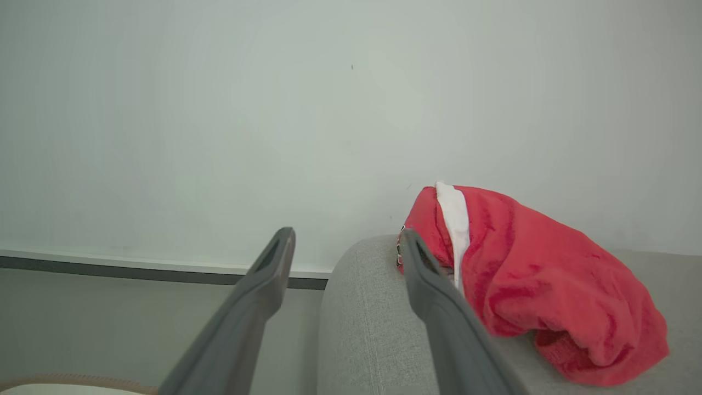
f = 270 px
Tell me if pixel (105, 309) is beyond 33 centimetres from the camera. yes
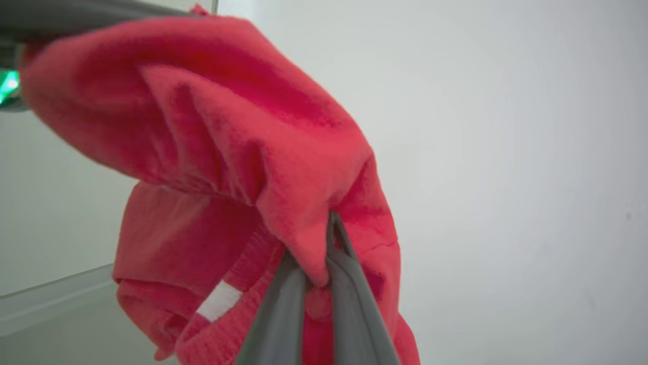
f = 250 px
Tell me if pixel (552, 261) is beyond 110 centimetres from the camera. no
